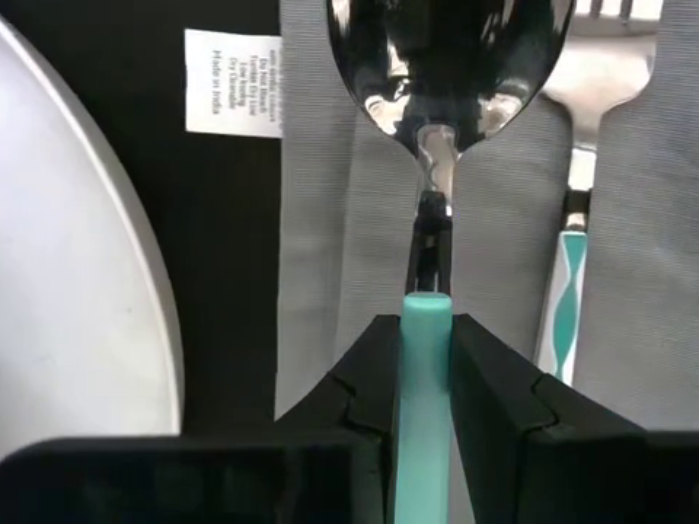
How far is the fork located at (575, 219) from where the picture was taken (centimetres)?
roughly 11.4 centimetres

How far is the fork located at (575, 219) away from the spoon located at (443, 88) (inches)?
roughly 2.0 inches

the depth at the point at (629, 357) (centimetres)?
roughly 12.1 centimetres

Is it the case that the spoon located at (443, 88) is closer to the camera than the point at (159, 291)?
yes

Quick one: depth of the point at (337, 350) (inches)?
roughly 5.4 inches

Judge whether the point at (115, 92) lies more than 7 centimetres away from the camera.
yes

